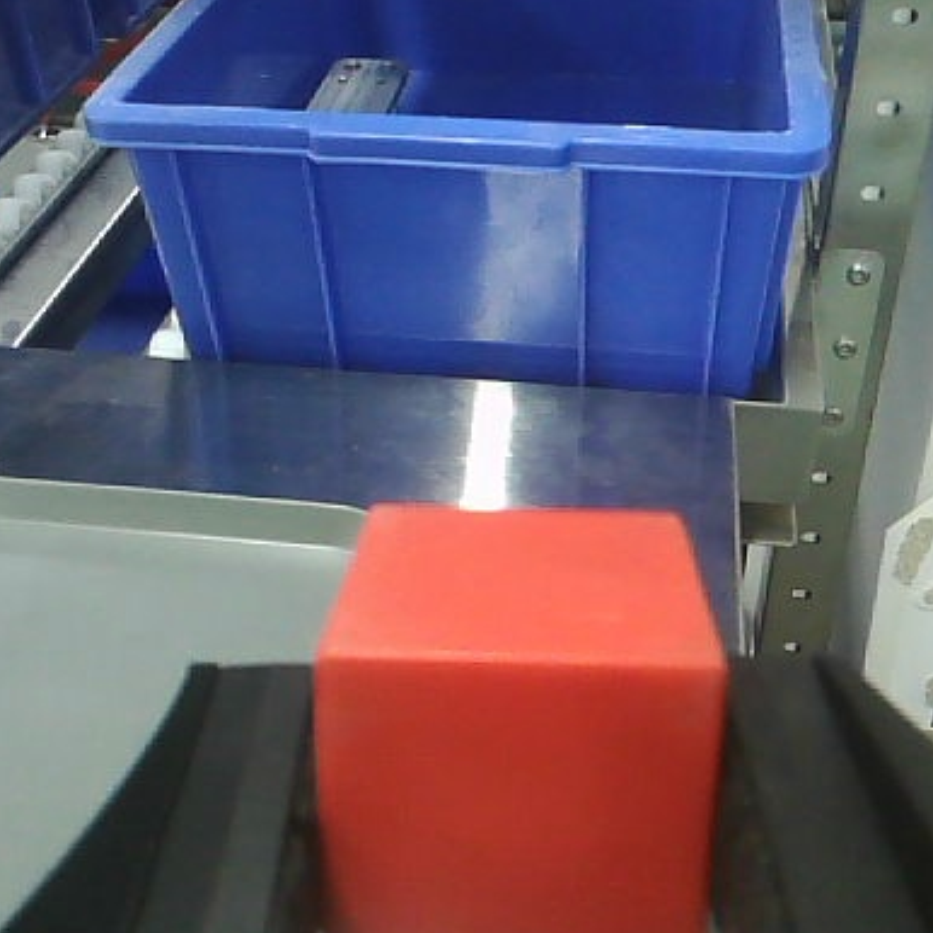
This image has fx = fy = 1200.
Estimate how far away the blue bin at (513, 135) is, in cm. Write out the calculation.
Actual size: about 33.3 cm
Edge pixels: (95, 135), (827, 135)
Apparent size = 827 - 95 = 732 px
Depth = focal length * actual size / apparent size = 1200 * 33.3 / 732 = 54.6 cm
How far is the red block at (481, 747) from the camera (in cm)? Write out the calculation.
Actual size: about 3.4 cm
Edge pixels: (317, 741), (715, 757)
Apparent size = sqrt((715 - 317)^2 + (757 - 741)^2) = 398 px
Depth = focal length * actual size / apparent size = 1200 * 3.4 / 398 = 10.3 cm
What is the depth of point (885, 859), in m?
0.091
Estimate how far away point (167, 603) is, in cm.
46.6
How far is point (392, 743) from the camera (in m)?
0.100
